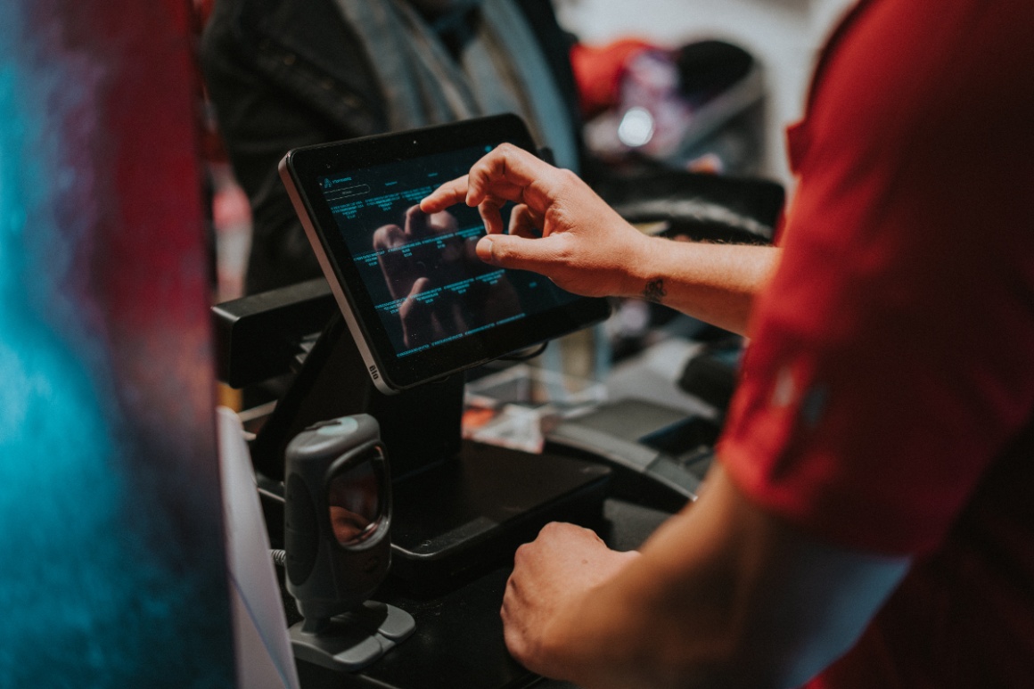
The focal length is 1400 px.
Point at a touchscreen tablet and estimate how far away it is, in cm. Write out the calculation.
Pixel: (420, 255)
Edges: (327, 146), (504, 354)
Span in the image = sqrt((504 - 327)^2 + (354 - 146)^2) = 273 px
Real span: about 18.6 cm
Depth = focal length * real span / span in the image = 1400 * 18.6 / 273 = 95.4 cm
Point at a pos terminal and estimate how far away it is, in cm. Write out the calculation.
Pixel: (426, 347)
Edges: (376, 135), (480, 561)
Span in the image = sqrt((480 - 376)^2 + (561 - 135)^2) = 439 px
Real span: about 30.5 cm
Depth = focal length * real span / span in the image = 1400 * 30.5 / 439 = 97.3 cm
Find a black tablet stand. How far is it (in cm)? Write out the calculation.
Pixel: (430, 464)
Edges: (217, 309), (592, 520)
Span in the image = sqrt((592 - 217)^2 + (520 - 309)^2) = 430 px
Real span: about 30.5 cm
Depth = focal length * real span / span in the image = 1400 * 30.5 / 430 = 99.3 cm
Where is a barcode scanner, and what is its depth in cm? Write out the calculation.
Pixel: (340, 545)
Edges: (334, 420), (348, 670)
Span in the image = sqrt((348 - 334)^2 + (670 - 420)^2) = 250 px
Real span: about 14.9 cm
Depth = focal length * real span / span in the image = 1400 * 14.9 / 250 = 83.4 cm
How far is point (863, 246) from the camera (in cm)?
64.3
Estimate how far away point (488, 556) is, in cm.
94.4
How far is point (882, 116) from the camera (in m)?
0.638
